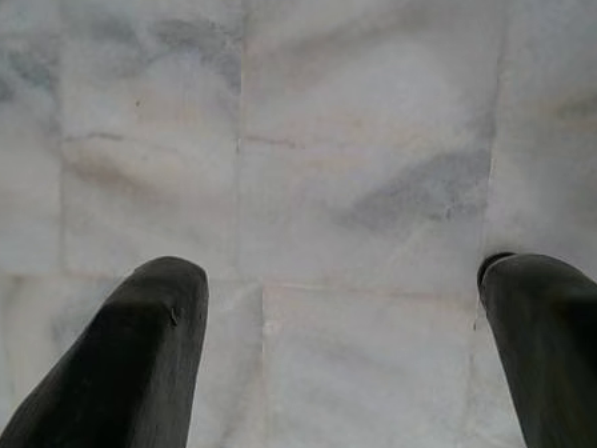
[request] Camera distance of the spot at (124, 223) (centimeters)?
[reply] About 75.7 centimeters.
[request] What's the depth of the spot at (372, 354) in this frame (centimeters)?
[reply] 66.9 centimeters, roughly.
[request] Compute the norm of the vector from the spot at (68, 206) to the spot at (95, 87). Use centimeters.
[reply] 17.3 centimeters
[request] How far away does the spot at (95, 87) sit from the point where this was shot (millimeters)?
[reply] Roughly 762 millimeters from the viewpoint.
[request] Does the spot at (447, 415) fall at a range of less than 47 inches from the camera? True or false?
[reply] True.
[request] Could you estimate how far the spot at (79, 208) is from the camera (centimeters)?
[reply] The camera is 78.1 centimeters from the spot at (79, 208).
